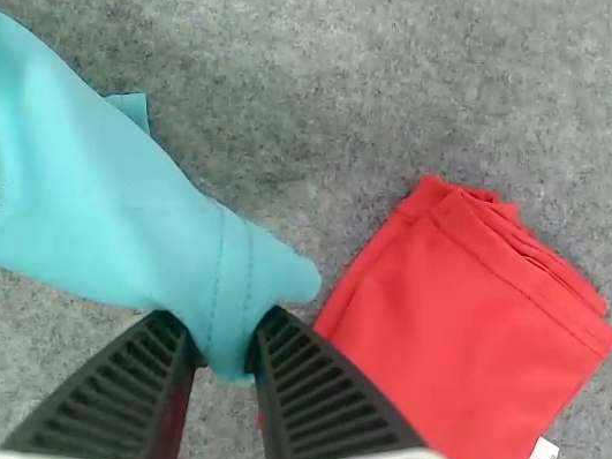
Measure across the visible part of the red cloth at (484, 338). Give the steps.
Physical size ≈ 14.9 cm
Endpoints: (377, 233), (559, 411)
Size in the image = √((559 − 377)² + (411 − 233)²) = 255 px
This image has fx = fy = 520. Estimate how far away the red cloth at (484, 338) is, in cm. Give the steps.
Distance = focal length × physical size / size in the image = 520 × 14.9 / 255 = 30.4 cm
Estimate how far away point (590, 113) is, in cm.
31.5
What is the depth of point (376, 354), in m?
0.279
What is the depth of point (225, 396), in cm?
28.8
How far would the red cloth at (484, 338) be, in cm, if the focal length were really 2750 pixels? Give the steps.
Distance = focal length × physical size / size in the image = 2750 × 14.9 / 255 = 160.7 cm
